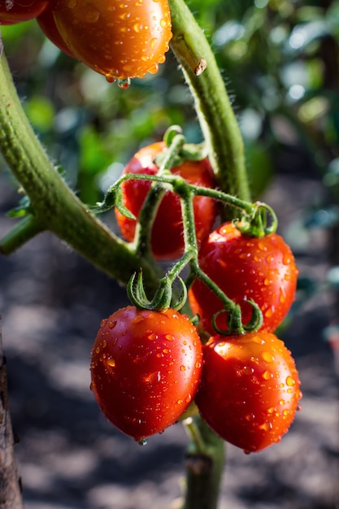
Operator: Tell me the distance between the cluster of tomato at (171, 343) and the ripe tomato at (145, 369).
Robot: ~1.5cm.
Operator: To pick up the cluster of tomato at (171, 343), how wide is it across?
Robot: ~8.0cm.
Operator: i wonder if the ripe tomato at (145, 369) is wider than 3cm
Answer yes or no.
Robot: Yes.
